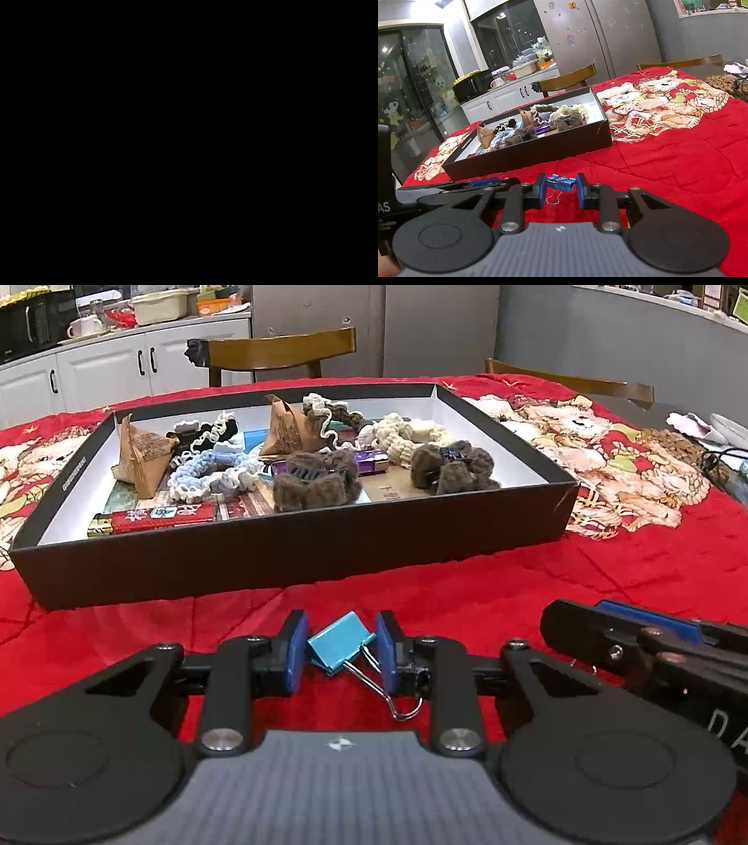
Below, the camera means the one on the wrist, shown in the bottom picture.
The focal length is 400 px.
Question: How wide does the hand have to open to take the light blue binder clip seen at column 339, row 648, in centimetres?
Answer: 1.6 cm.

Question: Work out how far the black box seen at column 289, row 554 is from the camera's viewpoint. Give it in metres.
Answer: 0.188 m.

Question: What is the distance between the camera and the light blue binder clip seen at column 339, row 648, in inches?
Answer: 5.8 in.

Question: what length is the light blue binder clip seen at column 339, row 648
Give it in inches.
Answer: 1.0 in.

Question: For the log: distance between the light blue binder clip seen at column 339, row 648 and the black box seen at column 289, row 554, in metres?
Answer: 0.058 m.

